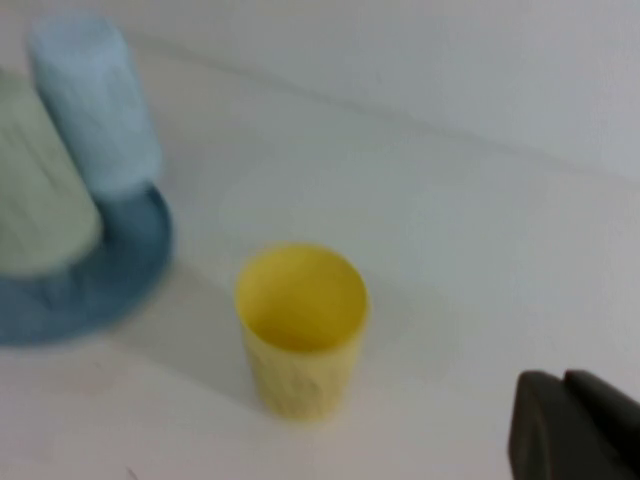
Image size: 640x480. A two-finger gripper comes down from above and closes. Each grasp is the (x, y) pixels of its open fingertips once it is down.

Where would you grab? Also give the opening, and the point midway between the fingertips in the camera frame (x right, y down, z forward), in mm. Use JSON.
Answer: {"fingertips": [[221, 304], [376, 322]], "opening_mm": 90, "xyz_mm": [-11, 35, 349]}

